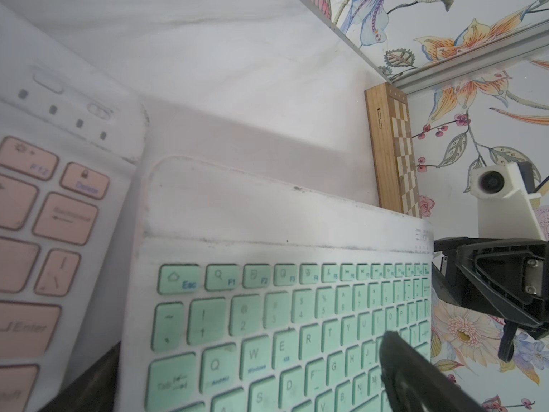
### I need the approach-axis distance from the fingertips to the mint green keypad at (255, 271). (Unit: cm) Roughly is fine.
1 centimetre

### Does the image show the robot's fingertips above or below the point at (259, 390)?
Above

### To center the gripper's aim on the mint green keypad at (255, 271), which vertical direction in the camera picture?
Up

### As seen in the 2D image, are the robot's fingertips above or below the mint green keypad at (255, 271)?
Below

